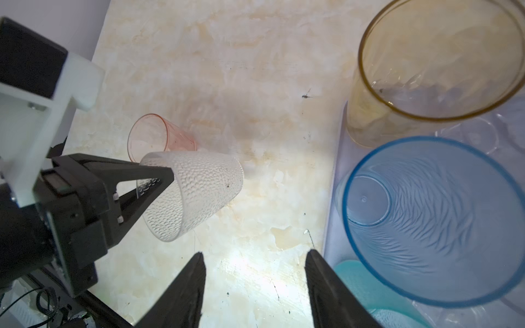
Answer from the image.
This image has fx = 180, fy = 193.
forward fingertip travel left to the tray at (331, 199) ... 13 cm.
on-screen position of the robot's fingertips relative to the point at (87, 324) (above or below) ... Above.
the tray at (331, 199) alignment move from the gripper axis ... Right by 10 cm and down by 7 cm.
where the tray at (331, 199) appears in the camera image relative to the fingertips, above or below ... Above.
